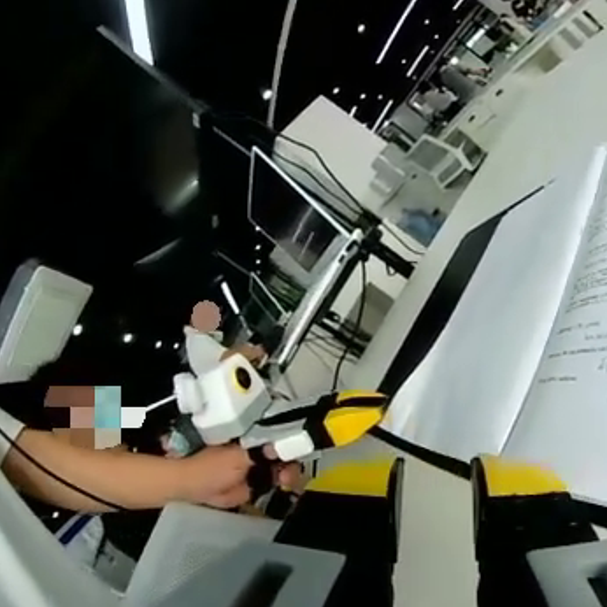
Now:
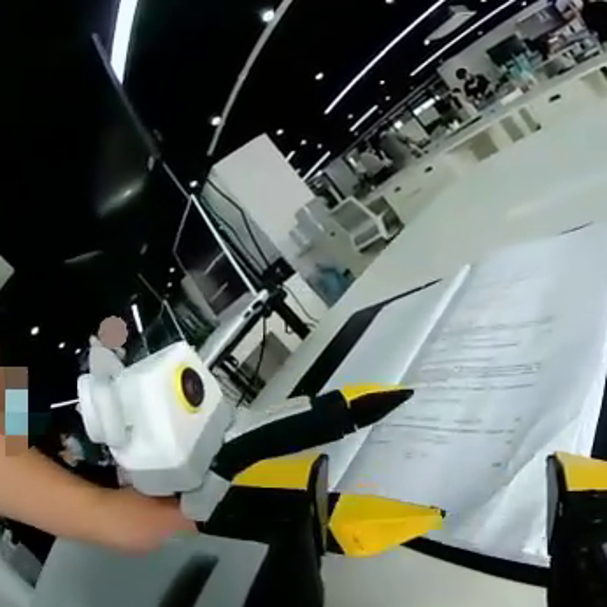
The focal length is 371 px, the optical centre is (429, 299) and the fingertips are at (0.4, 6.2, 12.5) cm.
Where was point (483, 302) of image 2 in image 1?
out of view
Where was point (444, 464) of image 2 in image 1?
out of view
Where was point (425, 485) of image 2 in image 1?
out of view
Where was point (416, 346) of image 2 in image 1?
[572, 246]
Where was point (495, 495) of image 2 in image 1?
out of view
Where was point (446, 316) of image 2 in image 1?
[601, 203]
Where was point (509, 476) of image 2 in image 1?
out of view
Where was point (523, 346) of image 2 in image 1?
out of view
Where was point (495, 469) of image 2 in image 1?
out of view
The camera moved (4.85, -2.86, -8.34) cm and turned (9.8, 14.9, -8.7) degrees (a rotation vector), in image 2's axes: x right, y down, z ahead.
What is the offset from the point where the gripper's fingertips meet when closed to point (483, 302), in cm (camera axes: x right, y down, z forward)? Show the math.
Same point in image 1: out of view, so can't triangulate
Depth by eye ≈ 33.7 cm
Right of the camera = (x - centre x) × depth / focal length = (483 - 429) × 33.7 / 371 = 4.9 cm
Down from the camera = (y - centre y) × depth / focal length = (302 - 299) × 33.7 / 371 = 0.3 cm
Offset = (right, down, depth) - fingertips = (4.9, 0.3, 33.7) - (0.4, 6.2, 12.5) = (4.5, -5.9, 21.2) cm
Would closing now pinch that exact spot? no
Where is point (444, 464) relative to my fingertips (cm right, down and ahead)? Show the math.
Same point in image 1: out of view, so can't triangulate
Depth by eye ≈ 20.4 cm
Right of the camera ≈ 0.9 cm
Down from the camera ≈ 9.7 cm
Offset = (right, down, depth) - fingertips = (0.9, 9.7, 20.4) - (0.4, 6.2, 12.5) = (0.5, 3.5, 7.9) cm
Would closing now pinch that exact spot? no
